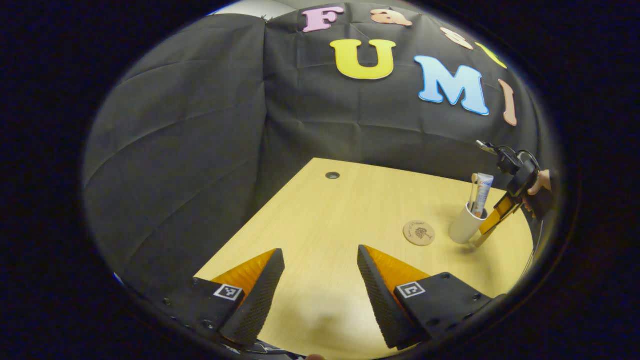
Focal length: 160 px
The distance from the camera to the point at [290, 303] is 21.5 centimetres.
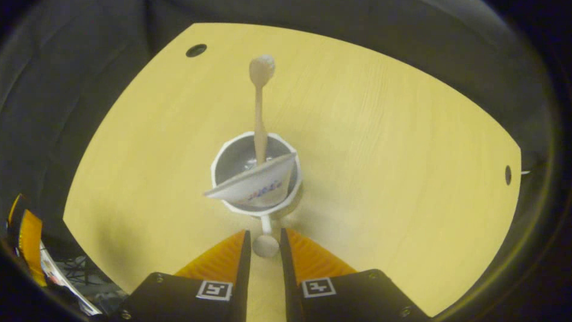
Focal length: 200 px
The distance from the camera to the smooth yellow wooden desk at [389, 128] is 28.9 centimetres.
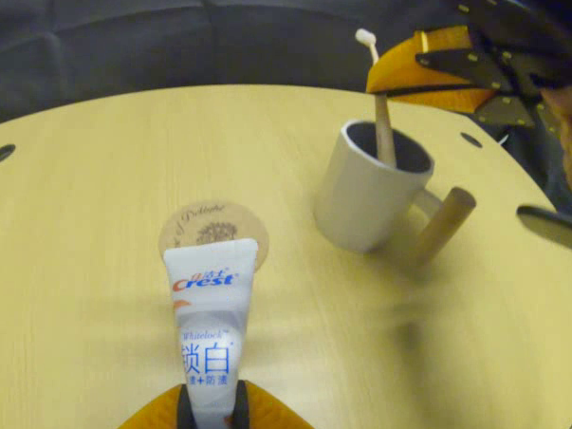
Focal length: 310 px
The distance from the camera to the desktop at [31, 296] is 18.6 centimetres.
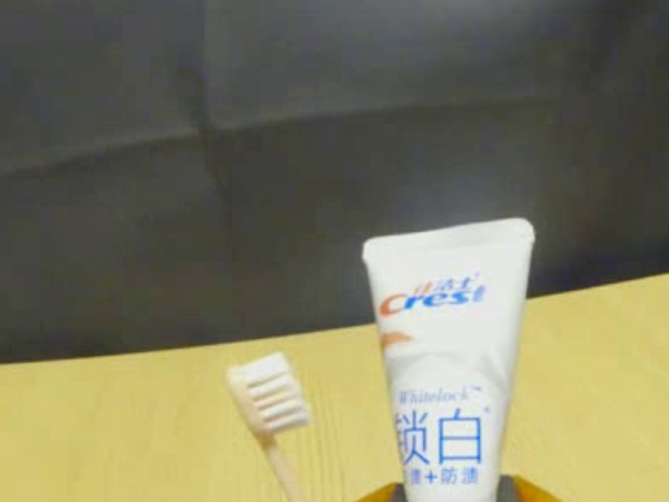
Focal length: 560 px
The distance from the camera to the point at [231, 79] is 53.6 centimetres.
